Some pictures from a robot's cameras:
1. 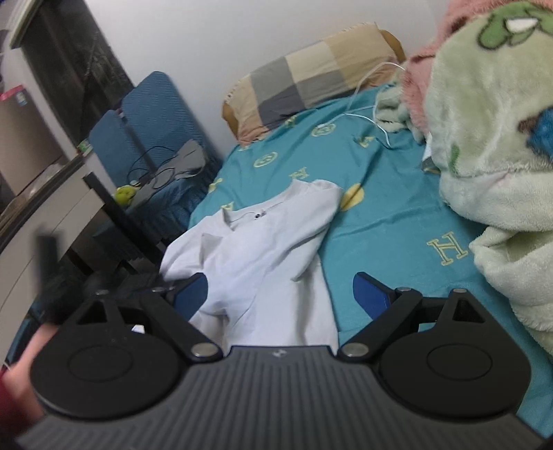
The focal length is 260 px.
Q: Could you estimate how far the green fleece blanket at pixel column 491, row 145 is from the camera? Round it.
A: About 17 cm.
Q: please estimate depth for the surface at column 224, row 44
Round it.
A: About 99 cm.
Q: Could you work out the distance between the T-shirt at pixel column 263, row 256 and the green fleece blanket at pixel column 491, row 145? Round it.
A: About 31 cm.
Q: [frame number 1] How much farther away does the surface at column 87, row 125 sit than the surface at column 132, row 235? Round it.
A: About 55 cm.
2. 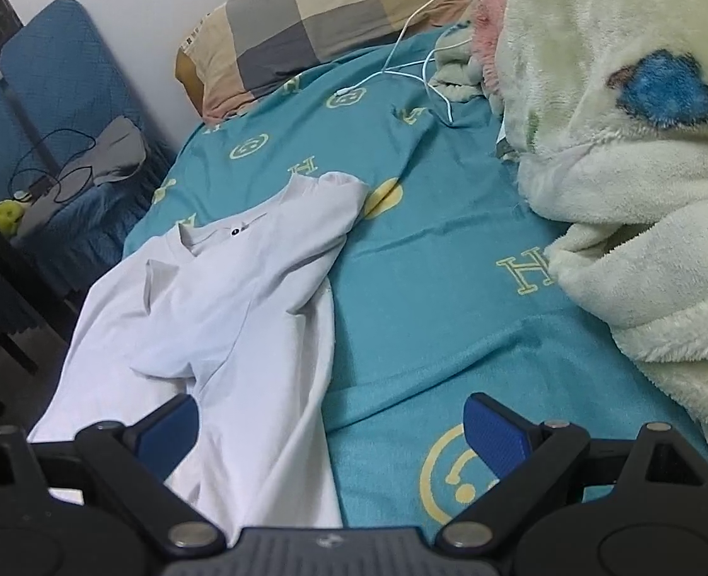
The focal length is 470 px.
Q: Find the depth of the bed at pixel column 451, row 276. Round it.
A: About 39 cm.
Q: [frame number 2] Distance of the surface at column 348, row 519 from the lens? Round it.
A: About 26 cm.
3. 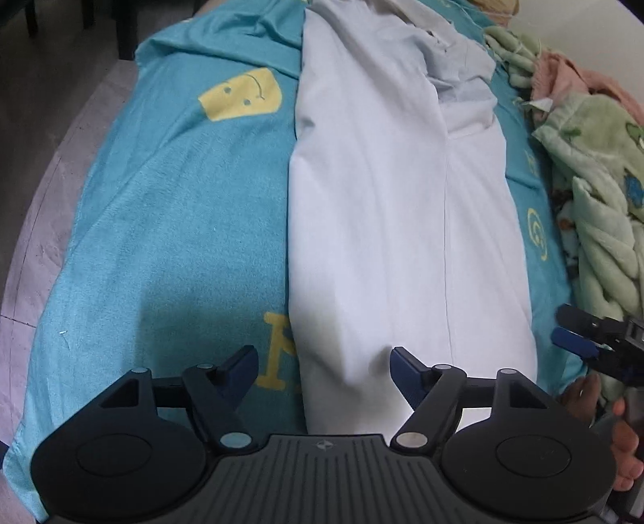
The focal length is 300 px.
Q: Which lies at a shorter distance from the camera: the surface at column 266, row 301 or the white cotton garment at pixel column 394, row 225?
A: The surface at column 266, row 301.
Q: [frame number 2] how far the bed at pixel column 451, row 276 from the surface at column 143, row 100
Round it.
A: About 125 cm.
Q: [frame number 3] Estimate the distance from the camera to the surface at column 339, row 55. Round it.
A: About 22 cm.
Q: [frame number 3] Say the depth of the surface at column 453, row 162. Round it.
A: About 25 cm.
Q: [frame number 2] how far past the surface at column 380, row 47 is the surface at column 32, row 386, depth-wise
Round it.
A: About 44 cm.
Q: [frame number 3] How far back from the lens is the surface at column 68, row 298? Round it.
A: About 13 cm.
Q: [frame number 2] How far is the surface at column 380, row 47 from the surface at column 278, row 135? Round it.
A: About 30 cm.
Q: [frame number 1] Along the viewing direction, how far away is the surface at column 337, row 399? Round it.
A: About 4 cm.
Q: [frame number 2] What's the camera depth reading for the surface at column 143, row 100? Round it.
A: About 124 cm.
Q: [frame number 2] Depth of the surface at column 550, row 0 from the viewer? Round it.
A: About 28 cm.
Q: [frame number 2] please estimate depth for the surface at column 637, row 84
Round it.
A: About 19 cm.
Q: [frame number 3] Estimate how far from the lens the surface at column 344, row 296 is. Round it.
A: About 17 cm.
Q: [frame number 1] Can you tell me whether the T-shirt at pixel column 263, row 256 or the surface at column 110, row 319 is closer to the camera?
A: The surface at column 110, row 319.
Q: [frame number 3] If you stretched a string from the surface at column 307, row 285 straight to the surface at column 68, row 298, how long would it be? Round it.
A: About 15 cm.
